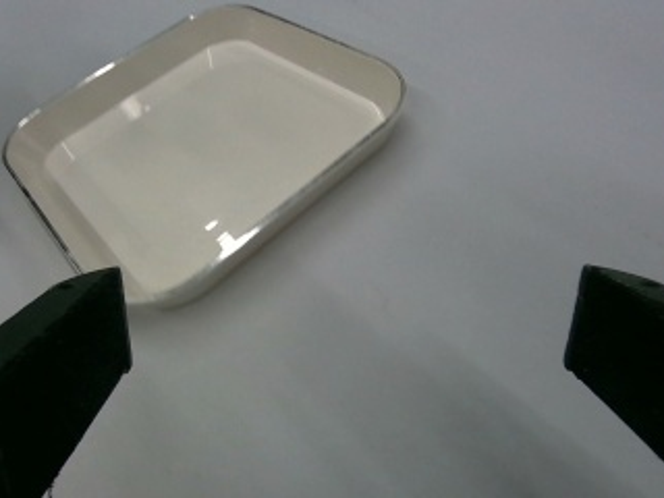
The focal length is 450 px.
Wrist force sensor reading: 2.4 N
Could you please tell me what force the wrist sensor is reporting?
2.4 N

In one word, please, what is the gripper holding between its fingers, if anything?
Nothing

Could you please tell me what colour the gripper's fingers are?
Black

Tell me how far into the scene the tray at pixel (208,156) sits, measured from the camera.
8.0 inches.

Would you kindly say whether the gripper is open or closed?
The gripper is open.

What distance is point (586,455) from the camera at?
4.7 inches.

